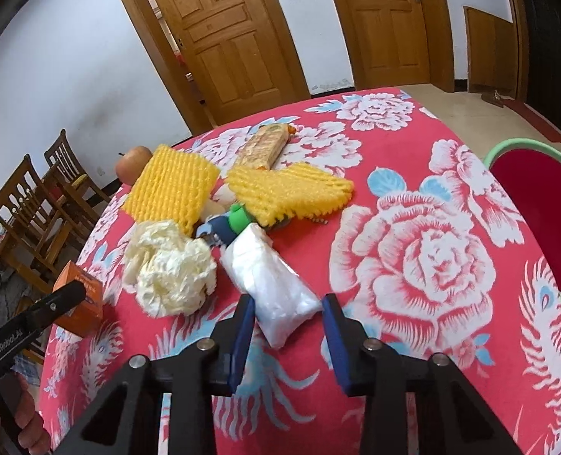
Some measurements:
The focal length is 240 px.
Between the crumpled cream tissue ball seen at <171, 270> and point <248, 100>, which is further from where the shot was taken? Point <248, 100> lies farther out.
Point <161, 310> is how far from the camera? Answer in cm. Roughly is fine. About 12 centimetres.
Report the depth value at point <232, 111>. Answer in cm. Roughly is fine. 191 centimetres, roughly.
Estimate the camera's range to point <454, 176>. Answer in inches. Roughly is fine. It's 6 inches away.
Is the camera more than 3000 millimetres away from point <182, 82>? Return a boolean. False
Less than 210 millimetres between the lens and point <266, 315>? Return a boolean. True
